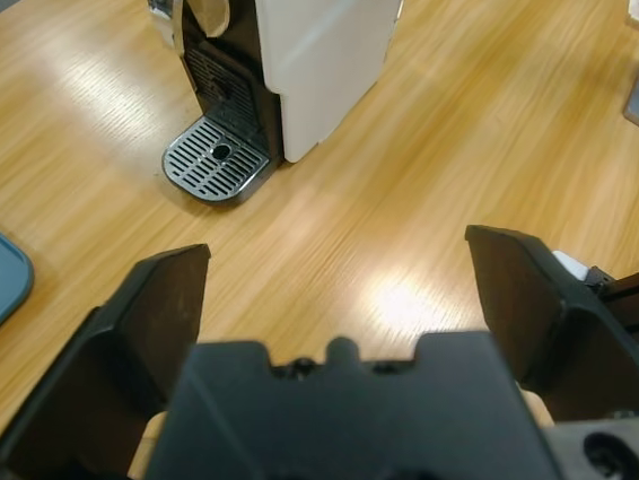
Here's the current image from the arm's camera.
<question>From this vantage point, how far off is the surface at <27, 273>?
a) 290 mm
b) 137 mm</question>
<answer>a</answer>
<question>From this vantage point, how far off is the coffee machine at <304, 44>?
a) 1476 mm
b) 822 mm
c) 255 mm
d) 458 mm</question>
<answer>c</answer>
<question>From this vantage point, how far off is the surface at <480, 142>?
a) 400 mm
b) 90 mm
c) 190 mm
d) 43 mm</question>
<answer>a</answer>
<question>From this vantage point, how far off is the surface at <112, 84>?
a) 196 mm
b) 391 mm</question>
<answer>b</answer>
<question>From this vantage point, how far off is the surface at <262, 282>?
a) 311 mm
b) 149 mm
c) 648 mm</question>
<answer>a</answer>
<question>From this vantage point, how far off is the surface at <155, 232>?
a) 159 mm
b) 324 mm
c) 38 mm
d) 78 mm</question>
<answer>b</answer>
